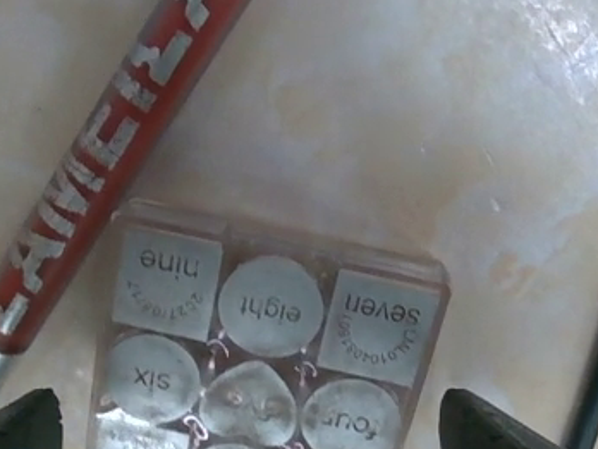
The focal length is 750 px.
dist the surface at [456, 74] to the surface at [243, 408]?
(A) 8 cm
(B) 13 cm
A

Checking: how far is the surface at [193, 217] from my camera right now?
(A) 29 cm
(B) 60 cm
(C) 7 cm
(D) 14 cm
D

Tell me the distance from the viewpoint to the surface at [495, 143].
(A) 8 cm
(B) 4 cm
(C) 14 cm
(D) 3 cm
C

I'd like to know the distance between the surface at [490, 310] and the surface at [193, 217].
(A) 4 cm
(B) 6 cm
B

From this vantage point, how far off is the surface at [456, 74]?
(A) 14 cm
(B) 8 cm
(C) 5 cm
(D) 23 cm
A

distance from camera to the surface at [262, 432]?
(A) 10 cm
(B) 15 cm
B

